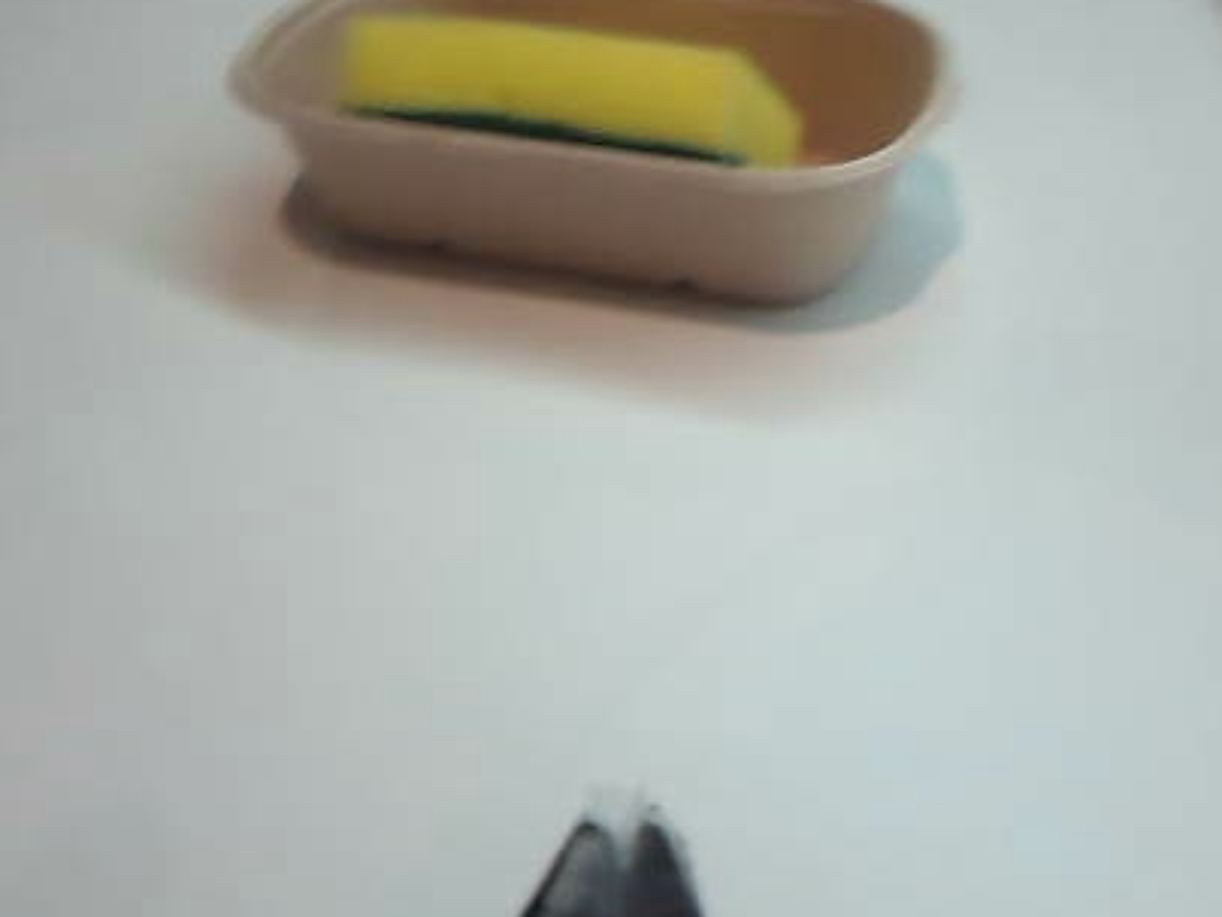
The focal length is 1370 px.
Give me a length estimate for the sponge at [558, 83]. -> 12.1 cm
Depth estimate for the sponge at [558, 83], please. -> 34.2 cm
